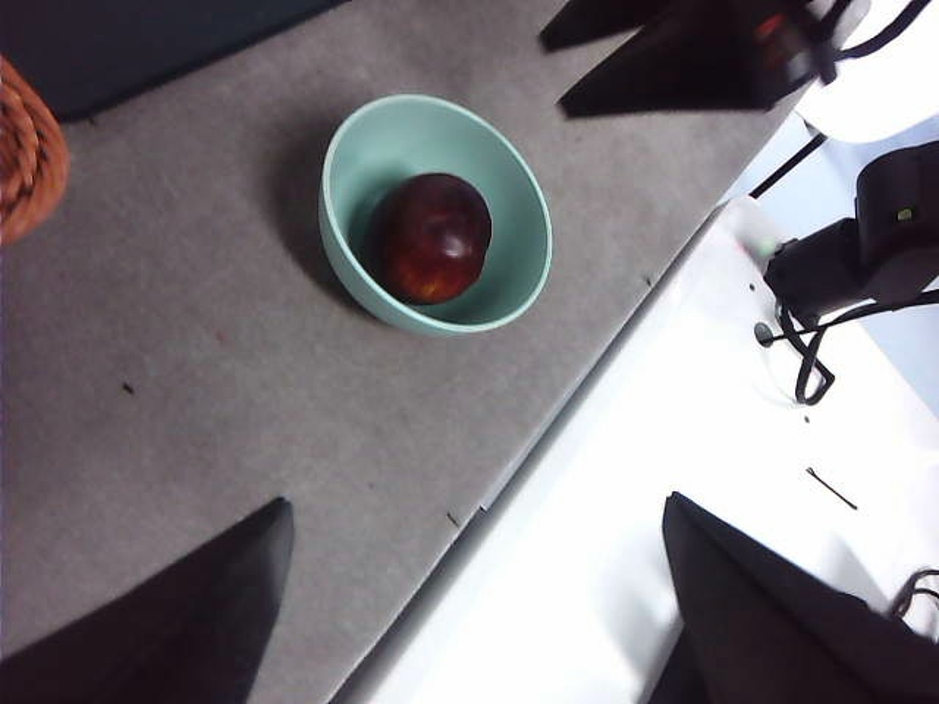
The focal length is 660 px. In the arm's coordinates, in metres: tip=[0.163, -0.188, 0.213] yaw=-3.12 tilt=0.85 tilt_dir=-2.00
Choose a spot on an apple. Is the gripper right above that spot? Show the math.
Apple: pixel (429, 238)
Going straight down, the gripper lands at: (279, 578)
Offset right in the image ≈ 0.040 m
Offset up in the image ≈ 0.146 m
Image right, in the arm's axes = (cos(yaw), sin(yaw)) = (cos(-3.12), sin(-3.12)) = (-1.000, -0.022)
Image up, in the arm's axes = (-sin(yaw), cos(yaw)) = (0.022, -1.000)
Move = offset right × image right + offset up × image up = 0.040 × (-1.000, -0.022) + 0.146 × (0.022, -1.000) = (-0.037, -0.147) m
New position = tip + move = (0.163, -0.188) + (-0.037, -0.147) = (0.126, -0.335) m
Length of the move = √((-0.037)² + (-0.147)²) = 0.152 m
Lined up (within 0.02 m)? 0.152 ≥ 0.02, so no
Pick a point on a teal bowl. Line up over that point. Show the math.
Teal bowl: pixel (399, 138)
Going straight down, the gripper lands at: (279, 578)
Offset right in the image ≈ 0.030 m
Offset up in the image ≈ 0.213 m
Image right, in the arm's axes = (cos(yaw), sin(yaw)) = (cos(-3.12), sin(-3.12)) = (-1.000, -0.022)
Image up, in the arm's axes = (-sin(yaw), cos(yaw)) = (0.022, -1.000)
Move = offset right × image right + offset up × image up = 0.030 × (-1.000, -0.022) + 0.213 × (0.022, -1.000) = (-0.025, -0.214) m
New position = tip + move = (0.163, -0.188) + (-0.025, -0.214) = (0.138, -0.402) m
Length of the move = √((-0.025)² + (-0.214)²) = 0.215 m
Already lined up (within 0.02 m)? 0.215 ≥ 0.02, so no
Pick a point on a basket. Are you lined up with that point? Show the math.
Basket: pixel (34, 153)
Going straight down, the gripper lands at: (279, 578)
Offset right in the image ≈ -0.109 m
Offset up in the image ≈ 0.128 m
Image right, in the arm's axes = (cos(yaw), sin(yaw)) = (cos(-3.12), sin(-3.12)) = (-1.000, -0.022)
Image up, in the arm's axes = (-sin(yaw), cos(yaw)) = (0.022, -1.000)
Move = offset right × image right + offset up × image up = -0.109 × (-1.000, -0.022) + 0.128 × (0.022, -1.000) = (0.112, -0.126) m
New position = tip + move = (0.163, -0.188) + (0.112, -0.126) = (0.275, -0.314) m
Length of the move = √(0.112² + (-0.126)²) = 0.169 m
Lined up (within 0.02 m)? 0.169 ≥ 0.02, so no
